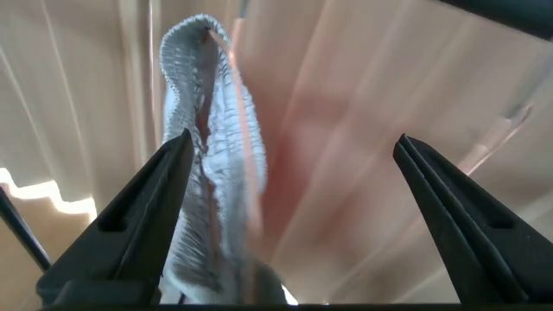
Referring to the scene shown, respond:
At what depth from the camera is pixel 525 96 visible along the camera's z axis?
438 mm

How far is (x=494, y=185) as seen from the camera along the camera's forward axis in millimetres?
569

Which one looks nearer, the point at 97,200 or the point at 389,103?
the point at 389,103

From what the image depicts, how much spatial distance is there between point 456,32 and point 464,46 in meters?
0.03

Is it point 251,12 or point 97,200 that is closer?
point 251,12

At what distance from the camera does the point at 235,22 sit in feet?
1.47

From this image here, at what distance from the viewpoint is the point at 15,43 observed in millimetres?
556

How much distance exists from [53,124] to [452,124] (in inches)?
36.15

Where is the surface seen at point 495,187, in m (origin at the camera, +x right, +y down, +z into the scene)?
(0.455, 0.064, 0.572)

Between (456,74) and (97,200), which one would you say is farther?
(97,200)

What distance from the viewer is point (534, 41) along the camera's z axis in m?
0.39

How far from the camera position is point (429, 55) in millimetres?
440

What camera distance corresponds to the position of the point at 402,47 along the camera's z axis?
447 mm

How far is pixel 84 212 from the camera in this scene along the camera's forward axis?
103.6 centimetres

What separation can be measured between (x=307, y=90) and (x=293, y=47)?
0.289 ft

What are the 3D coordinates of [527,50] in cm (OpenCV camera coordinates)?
(36.5, -15.2, 40.0)

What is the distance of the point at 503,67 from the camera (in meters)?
0.42

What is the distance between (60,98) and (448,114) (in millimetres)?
839

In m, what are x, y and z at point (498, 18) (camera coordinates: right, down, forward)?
(0.312, -0.191, 0.385)

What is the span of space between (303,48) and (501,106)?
1.121 feet

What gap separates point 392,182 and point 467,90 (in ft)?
0.80
